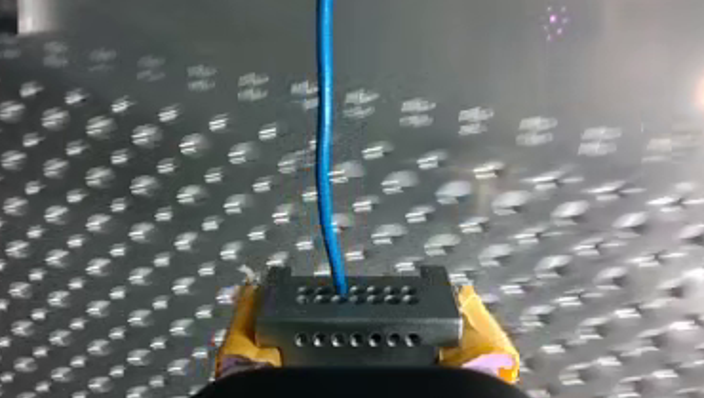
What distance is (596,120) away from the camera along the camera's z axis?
0.187 meters

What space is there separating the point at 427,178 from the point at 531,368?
84 mm

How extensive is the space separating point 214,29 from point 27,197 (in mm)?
112

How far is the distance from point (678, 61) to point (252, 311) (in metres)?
0.148

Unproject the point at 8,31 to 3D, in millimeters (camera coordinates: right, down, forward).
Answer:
(-127, -62, 214)

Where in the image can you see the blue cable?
(324,153)

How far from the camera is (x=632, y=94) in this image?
0.599 feet

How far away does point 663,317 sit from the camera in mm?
201

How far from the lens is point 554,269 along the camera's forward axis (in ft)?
0.668

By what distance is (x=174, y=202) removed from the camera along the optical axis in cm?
22.7

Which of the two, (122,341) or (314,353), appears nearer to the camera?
(314,353)

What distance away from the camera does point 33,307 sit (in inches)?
10.17

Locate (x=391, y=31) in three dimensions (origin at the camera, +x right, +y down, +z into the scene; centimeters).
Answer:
(1.3, -5.5, 19.2)

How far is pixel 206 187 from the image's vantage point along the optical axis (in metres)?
0.222

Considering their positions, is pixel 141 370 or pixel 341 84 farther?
pixel 141 370

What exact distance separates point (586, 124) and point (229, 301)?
151mm

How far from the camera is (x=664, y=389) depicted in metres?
0.208
